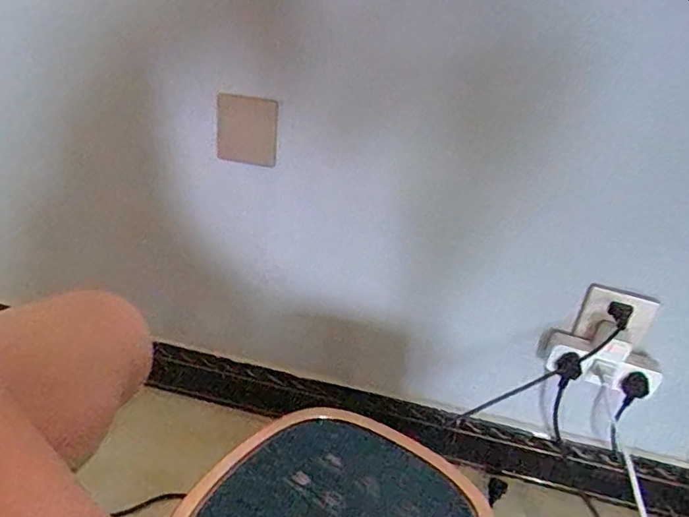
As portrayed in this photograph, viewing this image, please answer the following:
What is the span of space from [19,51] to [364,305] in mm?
580

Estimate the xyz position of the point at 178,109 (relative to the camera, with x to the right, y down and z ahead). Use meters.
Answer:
(-0.220, -0.198, 0.699)

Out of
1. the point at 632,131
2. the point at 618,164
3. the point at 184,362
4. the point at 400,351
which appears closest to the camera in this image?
the point at 632,131

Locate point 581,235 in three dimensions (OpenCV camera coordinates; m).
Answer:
(0.255, -0.025, 0.565)

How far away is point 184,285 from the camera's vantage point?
794mm

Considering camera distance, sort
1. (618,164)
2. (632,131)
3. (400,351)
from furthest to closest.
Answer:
(400,351)
(618,164)
(632,131)

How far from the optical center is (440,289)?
67.1 centimetres

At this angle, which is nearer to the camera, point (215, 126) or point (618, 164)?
point (618, 164)

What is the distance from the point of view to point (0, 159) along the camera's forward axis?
0.745m

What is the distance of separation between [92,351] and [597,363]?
566 mm

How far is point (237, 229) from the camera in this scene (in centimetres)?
75.3

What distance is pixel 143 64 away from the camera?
688 millimetres

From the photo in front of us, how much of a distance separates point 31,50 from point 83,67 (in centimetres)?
7.2

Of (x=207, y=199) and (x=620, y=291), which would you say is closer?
(x=620, y=291)

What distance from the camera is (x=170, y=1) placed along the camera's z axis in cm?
63.4

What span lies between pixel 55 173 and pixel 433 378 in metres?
0.615

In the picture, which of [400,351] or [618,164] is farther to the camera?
[400,351]

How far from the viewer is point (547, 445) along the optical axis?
0.730 metres

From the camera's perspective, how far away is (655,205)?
1.638 ft

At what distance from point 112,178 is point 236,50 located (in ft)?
0.937

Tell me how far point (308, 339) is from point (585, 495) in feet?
1.444

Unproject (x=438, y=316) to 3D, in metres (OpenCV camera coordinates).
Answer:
(0.125, 0.077, 0.699)

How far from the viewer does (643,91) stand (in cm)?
32.9
